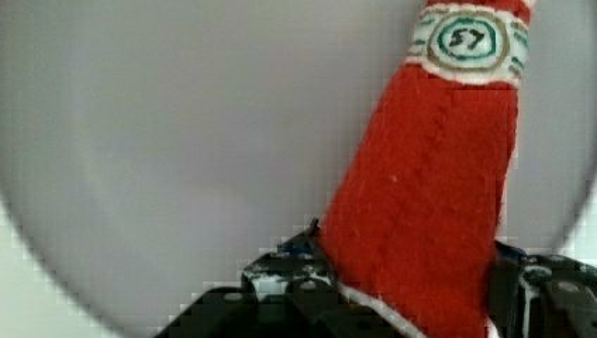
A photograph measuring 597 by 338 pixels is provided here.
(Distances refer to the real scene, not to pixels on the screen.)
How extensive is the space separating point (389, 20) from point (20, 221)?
6.79 inches

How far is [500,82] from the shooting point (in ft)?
0.531

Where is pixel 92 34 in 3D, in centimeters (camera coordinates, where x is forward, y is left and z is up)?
(17.8, 8.7, 5.3)

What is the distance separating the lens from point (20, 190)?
0.574 ft

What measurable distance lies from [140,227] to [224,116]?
5.8 centimetres

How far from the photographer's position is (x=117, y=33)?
180 millimetres

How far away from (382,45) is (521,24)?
0.053 meters

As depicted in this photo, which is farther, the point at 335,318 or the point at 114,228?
the point at 114,228

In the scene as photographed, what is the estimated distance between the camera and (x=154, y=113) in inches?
7.18

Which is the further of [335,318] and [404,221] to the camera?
[404,221]

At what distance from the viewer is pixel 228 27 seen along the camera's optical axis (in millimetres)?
183

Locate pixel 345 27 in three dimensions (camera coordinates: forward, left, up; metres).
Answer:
(0.184, -0.017, 0.058)

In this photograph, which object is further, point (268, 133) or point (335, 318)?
point (268, 133)

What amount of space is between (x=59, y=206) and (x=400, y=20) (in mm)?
161

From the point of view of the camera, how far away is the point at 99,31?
17.8 cm

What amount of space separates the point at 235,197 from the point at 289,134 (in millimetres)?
35

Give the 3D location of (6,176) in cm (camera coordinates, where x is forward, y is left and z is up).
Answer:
(17.3, 11.9, -0.5)

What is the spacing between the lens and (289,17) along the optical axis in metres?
0.183

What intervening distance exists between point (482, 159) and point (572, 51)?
7.3cm

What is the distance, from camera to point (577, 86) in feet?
0.593

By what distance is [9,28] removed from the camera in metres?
0.169
